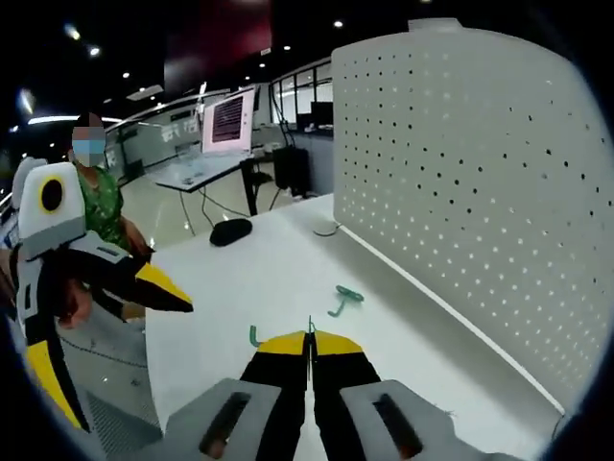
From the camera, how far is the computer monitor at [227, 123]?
The computer monitor at [227, 123] sits about 23.7 in away.
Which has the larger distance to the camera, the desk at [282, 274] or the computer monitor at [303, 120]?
Probably the computer monitor.
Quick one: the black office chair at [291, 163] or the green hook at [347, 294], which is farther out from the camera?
The black office chair is the more distant one.
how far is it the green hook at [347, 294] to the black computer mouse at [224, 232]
Best guess: 11.1 in.
